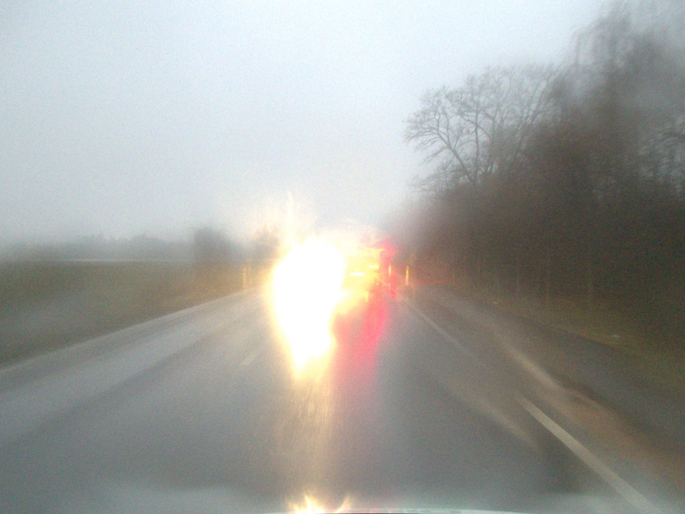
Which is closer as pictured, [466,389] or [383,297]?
[466,389]

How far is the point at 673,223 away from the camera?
18813mm

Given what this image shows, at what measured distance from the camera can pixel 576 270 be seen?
25565mm

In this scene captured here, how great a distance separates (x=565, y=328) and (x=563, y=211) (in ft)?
25.6

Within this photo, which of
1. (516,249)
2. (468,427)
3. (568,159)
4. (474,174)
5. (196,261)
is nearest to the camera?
(468,427)

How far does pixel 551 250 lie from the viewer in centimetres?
2596

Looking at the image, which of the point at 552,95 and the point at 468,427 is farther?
the point at 552,95

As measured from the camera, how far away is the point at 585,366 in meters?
10.8

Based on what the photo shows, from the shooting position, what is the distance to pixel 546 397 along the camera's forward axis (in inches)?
312

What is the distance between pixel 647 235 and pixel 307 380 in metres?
11.9

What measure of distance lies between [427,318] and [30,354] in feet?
29.4

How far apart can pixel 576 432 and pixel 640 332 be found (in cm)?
921

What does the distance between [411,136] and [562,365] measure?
3038 centimetres

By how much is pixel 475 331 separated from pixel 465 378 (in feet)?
21.2

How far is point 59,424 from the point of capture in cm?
662

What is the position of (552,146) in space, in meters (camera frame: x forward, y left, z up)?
(22.01, -6.76, 3.38)

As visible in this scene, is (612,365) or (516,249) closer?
(612,365)

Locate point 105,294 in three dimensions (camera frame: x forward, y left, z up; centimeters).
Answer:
(4235, 1431, -217)

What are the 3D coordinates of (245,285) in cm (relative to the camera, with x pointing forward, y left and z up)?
(3679, 512, -144)

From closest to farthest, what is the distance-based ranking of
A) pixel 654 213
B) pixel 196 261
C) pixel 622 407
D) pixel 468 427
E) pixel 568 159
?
pixel 468 427 → pixel 622 407 → pixel 654 213 → pixel 568 159 → pixel 196 261

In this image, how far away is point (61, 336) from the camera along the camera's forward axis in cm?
1468

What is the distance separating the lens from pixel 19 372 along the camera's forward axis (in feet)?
33.7

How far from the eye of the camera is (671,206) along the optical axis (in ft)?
56.8
